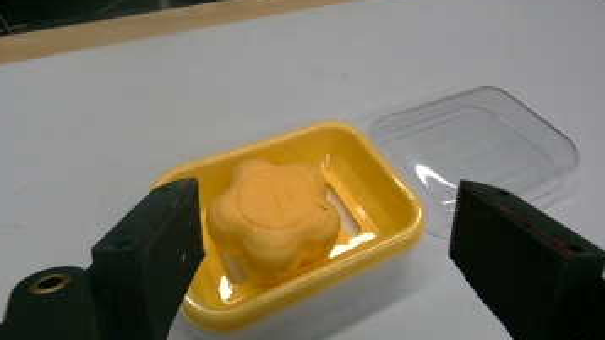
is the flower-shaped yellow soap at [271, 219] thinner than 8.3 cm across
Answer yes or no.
yes
